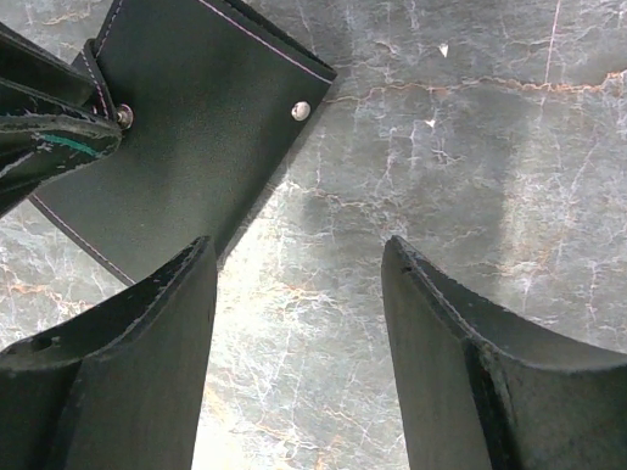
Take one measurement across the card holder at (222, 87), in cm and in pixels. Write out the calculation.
Actual span ≈ 6.9 cm
Edges: (101, 86), (262, 191)
Span in the image = √((262 − 101)² + (191 − 86)²) = 192 px
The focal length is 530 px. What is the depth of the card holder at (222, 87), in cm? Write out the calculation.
Distance = focal length × actual span / span in the image = 530 × 6.9 / 192 = 19.0 cm
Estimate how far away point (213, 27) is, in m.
0.173
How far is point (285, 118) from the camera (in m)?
0.174
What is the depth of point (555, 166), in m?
0.168
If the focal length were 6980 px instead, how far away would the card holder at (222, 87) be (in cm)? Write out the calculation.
Distance = focal length × actual span / span in the image = 6980 × 6.9 / 192 = 250.8 cm
